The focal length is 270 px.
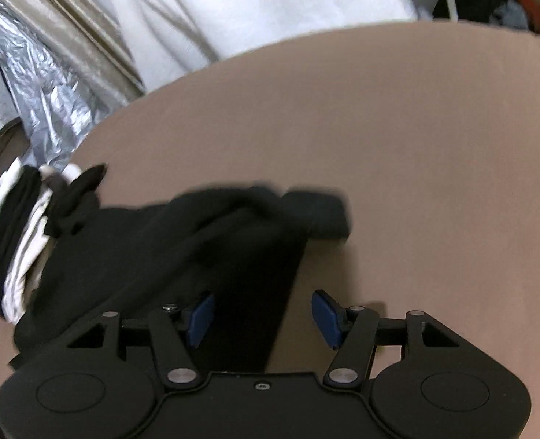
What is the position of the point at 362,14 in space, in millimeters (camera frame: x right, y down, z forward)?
(212, -469, 458)

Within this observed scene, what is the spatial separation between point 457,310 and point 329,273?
9.2cm

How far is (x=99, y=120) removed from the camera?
3.283 ft

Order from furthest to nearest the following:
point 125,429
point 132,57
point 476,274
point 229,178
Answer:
point 132,57 > point 229,178 > point 476,274 > point 125,429

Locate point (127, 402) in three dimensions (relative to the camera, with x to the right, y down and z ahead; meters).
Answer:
(-0.029, 0.037, 0.041)

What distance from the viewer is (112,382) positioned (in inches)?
1.80

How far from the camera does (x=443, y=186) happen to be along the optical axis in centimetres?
17.4

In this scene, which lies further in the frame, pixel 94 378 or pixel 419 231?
pixel 419 231

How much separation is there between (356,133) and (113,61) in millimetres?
1240

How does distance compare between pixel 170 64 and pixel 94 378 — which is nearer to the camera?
pixel 94 378

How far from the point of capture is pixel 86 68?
0.848 m

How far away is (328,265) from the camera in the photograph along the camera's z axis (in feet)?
0.597

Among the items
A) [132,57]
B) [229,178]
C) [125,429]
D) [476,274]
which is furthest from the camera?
[132,57]

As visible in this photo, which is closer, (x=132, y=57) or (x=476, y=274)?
(x=476, y=274)

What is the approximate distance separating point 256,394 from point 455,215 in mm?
179

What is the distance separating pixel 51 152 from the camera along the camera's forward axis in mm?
857

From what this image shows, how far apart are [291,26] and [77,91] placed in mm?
966

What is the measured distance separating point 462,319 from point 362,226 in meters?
0.097

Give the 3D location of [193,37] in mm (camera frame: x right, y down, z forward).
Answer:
(-209, -520, 621)

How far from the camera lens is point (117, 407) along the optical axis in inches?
1.51

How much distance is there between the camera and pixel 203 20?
53.8 cm

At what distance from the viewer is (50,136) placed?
2.759 feet

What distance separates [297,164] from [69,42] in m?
1.245
